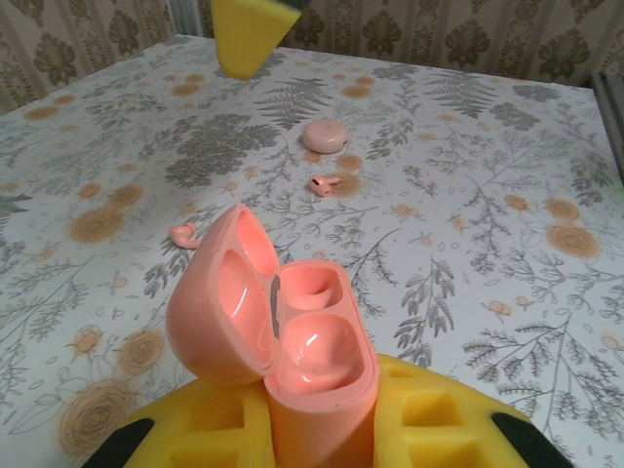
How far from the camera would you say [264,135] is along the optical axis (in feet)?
1.433

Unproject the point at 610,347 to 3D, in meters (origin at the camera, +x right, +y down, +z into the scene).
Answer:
(0.188, 0.072, 0.239)

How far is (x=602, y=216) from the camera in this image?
13.00 inches

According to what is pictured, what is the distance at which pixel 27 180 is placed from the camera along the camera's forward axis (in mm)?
373

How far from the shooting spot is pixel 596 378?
0.735 ft

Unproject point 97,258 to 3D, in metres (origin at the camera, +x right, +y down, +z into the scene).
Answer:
(-0.172, 0.019, 0.297)

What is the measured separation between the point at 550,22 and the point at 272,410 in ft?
2.243

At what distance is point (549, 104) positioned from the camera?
0.492m

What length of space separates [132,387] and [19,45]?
539 millimetres

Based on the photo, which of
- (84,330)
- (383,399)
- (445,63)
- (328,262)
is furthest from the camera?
(445,63)

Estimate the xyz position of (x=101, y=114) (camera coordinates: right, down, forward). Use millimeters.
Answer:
(-271, -152, 478)

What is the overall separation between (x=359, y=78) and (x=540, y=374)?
1.511ft

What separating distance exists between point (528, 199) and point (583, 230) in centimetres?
5.2

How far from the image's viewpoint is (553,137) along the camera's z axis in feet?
1.407

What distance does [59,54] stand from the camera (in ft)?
1.848

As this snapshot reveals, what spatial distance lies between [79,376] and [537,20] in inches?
27.38

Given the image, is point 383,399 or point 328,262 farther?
point 328,262

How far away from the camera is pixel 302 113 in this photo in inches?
18.72

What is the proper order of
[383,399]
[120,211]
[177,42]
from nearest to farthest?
[383,399]
[120,211]
[177,42]

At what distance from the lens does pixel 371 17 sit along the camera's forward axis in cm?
63.4

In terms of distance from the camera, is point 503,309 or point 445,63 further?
point 445,63

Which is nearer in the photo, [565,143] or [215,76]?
[565,143]

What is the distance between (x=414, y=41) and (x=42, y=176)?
22.59 inches
